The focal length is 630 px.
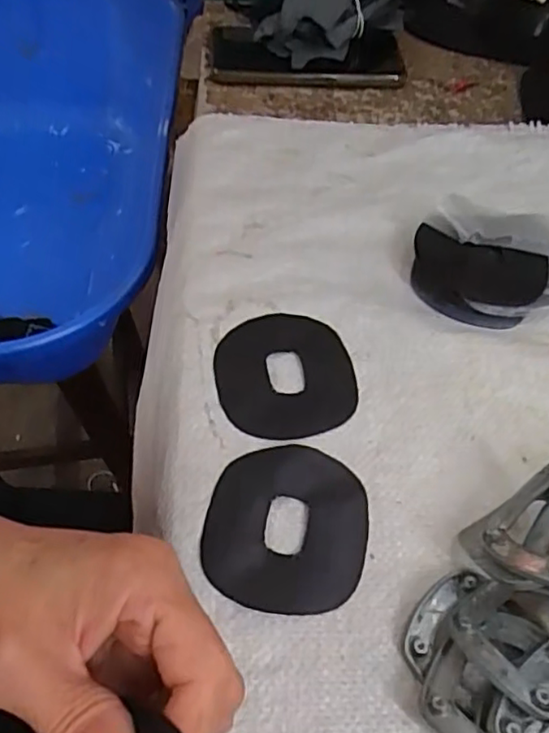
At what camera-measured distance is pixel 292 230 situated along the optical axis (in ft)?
1.374

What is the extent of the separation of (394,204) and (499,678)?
0.313 m

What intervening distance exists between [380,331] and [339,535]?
133mm

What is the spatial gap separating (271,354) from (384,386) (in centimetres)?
6.6

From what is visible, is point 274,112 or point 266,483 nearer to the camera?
point 266,483

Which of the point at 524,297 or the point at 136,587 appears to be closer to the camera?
the point at 136,587

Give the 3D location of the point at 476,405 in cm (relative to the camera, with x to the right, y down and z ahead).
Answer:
(11.2, 2.1, 34.7)

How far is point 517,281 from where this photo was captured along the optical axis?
0.386 meters

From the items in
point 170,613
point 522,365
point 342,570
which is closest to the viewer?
point 170,613

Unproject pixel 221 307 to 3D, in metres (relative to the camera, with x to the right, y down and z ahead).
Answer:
(-0.032, -0.035, 0.376)

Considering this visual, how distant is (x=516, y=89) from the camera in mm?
561

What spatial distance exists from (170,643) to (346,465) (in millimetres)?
155

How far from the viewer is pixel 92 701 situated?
17.9 cm

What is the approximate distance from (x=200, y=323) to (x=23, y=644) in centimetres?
22.2

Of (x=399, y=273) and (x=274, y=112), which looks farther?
(x=274, y=112)

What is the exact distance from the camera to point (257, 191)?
1.417 feet

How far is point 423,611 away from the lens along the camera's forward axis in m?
0.275

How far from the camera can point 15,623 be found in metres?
0.178

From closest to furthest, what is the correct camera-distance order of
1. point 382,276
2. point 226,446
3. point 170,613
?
point 170,613
point 226,446
point 382,276

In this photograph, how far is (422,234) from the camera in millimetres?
407

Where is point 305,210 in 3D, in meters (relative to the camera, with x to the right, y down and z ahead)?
(0.022, -0.107, 0.431)

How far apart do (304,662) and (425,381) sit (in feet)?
0.544

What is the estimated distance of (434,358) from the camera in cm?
36.4
